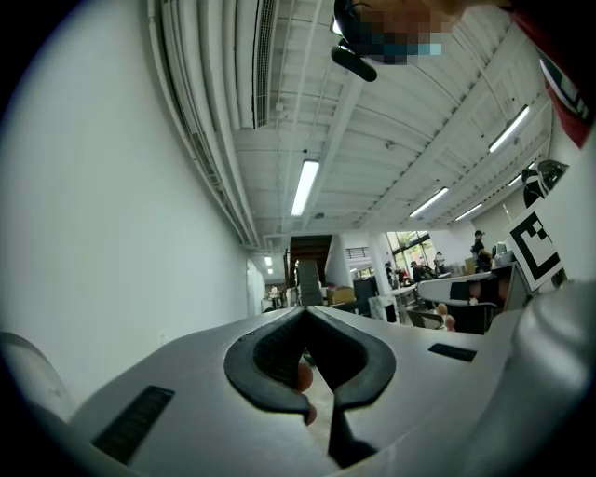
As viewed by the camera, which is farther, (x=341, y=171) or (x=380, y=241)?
(x=380, y=241)

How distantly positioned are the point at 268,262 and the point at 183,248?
3.040 metres

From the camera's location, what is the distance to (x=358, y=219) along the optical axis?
12.016 ft

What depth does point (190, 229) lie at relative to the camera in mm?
1300

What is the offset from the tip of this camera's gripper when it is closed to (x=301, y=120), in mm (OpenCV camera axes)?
(-5, -1352, 1199)

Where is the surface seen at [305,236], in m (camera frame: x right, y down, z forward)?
(0.137, -0.013, 3.875)

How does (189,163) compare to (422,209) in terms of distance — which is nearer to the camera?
(189,163)

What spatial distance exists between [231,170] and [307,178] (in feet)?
3.033

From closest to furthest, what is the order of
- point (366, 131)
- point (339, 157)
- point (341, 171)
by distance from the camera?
1. point (366, 131)
2. point (339, 157)
3. point (341, 171)

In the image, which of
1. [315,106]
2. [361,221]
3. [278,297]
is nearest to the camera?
[315,106]

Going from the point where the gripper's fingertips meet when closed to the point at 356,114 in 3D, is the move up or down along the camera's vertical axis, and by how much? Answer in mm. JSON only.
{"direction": "up", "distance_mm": 1458}

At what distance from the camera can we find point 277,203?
8.751 feet

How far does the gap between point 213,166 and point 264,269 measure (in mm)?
3282

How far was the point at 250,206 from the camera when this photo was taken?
2.616m

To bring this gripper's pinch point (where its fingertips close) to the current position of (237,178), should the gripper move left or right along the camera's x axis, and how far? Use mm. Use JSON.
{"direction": "left", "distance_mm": 792}

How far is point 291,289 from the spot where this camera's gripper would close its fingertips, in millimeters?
3936

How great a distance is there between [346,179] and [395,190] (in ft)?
3.678

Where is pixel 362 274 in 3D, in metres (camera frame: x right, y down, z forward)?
(1.787, 1.096, 3.807)

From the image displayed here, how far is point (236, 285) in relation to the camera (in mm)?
2801

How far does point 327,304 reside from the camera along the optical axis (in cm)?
328.1

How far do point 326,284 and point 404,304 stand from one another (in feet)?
7.318

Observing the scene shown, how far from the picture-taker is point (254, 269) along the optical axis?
3986mm

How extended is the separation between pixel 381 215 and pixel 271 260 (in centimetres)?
336.5

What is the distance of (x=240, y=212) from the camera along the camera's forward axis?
2.256 metres

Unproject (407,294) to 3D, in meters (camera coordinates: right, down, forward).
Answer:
(2.858, 1.569, 3.089)

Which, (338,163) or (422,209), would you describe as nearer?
(338,163)

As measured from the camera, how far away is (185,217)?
3.976 feet
